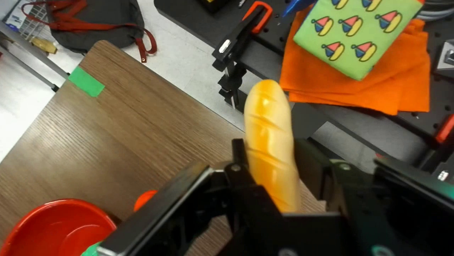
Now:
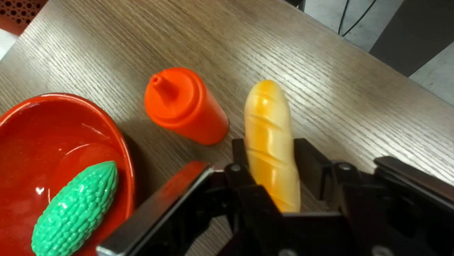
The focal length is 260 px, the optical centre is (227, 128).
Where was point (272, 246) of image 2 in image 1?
on the gripper
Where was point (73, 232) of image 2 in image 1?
out of view
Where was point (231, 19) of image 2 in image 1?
[184, 128]
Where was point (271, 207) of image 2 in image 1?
on the gripper
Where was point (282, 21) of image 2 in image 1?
[218, 129]
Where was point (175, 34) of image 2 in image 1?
[145, 138]
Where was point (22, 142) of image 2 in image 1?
[35, 233]
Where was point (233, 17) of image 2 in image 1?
[185, 126]
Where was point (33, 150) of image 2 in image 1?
[43, 238]
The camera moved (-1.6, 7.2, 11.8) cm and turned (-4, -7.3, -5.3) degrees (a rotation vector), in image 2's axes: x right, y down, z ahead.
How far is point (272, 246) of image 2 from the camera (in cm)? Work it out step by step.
Same point in image 1: it moves with the camera, so can't triangulate
Estimated depth ≈ 7.1 cm
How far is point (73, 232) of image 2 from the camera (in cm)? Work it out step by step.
Same point in image 1: out of view, so can't triangulate
Estimated depth ≈ 20.6 cm
